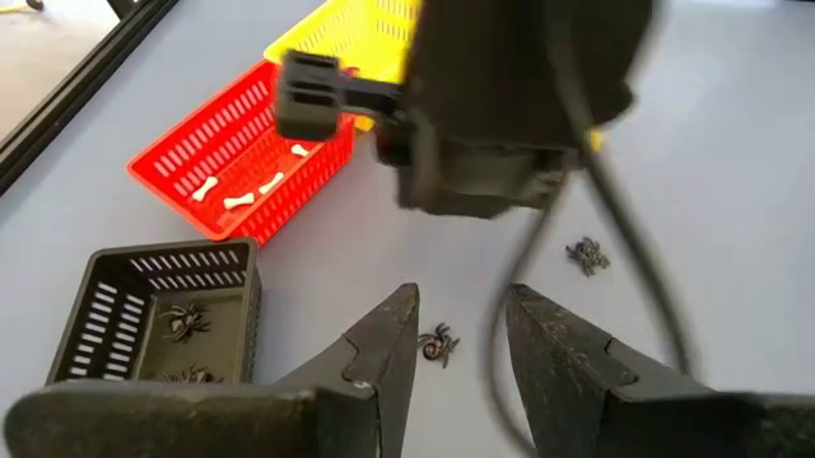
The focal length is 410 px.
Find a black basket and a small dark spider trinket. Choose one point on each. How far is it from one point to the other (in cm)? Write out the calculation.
Black basket: pixel (143, 279), depth ≈ 29.7 cm
Small dark spider trinket: pixel (437, 344), depth ≈ 28.9 cm
Offset in the image plane ≈ 21.8 cm
Depth offset = 29.7 − 28.9 = 0.8 cm
Distance = √(offset in the image plane² + depth offset²) = √(21.8² + 0.8²) = 21.8 cm
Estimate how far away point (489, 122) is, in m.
0.128
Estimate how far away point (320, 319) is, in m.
0.304
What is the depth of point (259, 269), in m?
0.326
